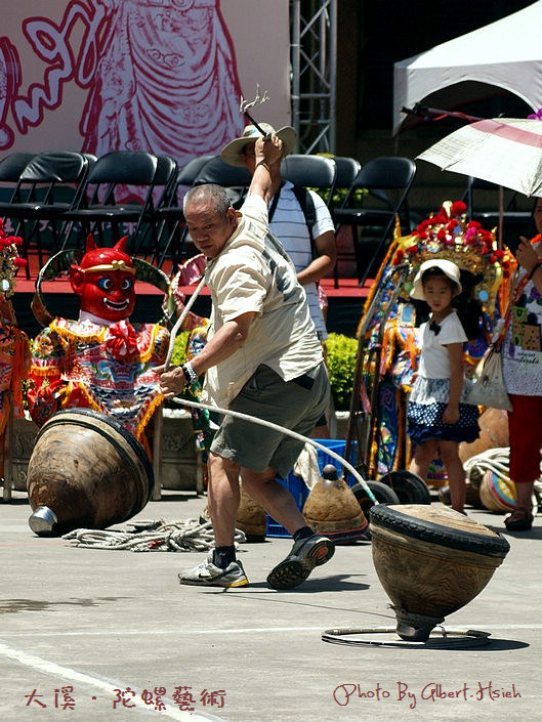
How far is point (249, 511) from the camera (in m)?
14.914
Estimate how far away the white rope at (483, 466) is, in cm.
1784.0
